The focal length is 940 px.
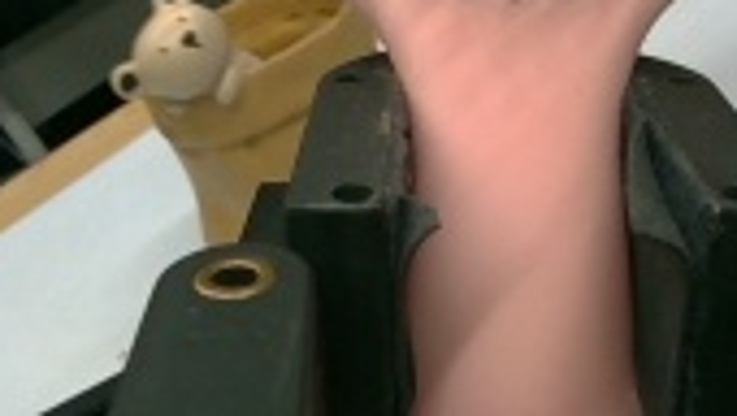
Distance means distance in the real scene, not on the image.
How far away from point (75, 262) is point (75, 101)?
145.3cm

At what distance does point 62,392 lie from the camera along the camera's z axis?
324 mm

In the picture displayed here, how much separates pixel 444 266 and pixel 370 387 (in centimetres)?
1.5

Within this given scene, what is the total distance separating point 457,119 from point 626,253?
2.2 centimetres

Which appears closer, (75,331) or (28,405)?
(28,405)

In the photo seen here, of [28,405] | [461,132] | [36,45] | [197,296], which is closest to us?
[197,296]

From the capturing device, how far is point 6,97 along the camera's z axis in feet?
5.395

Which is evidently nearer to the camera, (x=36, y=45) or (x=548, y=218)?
(x=548, y=218)

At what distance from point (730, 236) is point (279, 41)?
0.271 m

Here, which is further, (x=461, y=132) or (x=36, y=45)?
(x=36, y=45)

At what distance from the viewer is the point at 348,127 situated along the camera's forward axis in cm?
9.4

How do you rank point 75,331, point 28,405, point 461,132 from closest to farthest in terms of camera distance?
point 461,132, point 28,405, point 75,331

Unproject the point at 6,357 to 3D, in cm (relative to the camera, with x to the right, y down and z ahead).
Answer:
(-13.2, 5.4, 35.7)

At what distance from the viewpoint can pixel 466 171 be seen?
0.095m

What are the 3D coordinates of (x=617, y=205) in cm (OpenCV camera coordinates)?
(2.5, 0.0, 9.4)

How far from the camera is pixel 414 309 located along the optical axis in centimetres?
9.4

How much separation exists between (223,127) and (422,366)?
19.7cm

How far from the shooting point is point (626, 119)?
9.8 centimetres

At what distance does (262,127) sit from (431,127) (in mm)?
187

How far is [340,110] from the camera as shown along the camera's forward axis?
3.86 inches

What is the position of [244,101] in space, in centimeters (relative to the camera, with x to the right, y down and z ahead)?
(-3.5, -3.1, 27.6)

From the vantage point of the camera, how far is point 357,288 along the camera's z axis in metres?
0.081

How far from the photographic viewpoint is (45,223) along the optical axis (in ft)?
1.428
